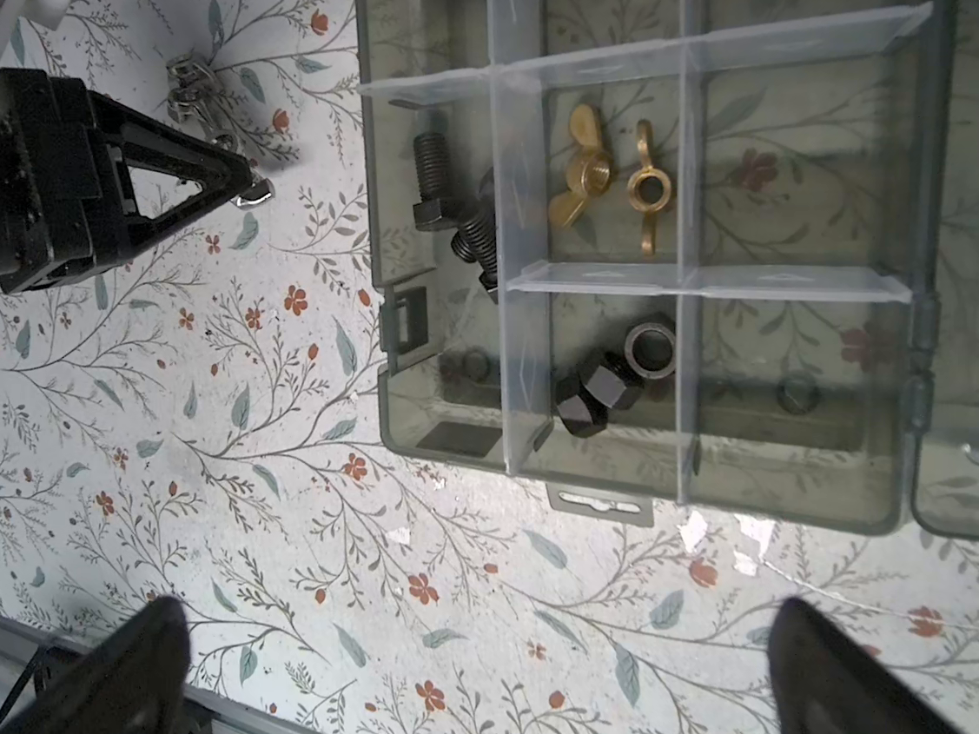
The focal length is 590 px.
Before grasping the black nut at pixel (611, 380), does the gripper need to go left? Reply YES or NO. NO
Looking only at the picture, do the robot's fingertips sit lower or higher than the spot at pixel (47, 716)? higher
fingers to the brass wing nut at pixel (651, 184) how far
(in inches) 7.4 inches
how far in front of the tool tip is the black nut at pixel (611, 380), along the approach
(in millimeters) 137 millimeters
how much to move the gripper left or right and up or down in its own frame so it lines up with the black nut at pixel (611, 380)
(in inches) right by 2.2 inches, then down by 1.9 inches
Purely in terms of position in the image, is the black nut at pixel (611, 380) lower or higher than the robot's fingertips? higher
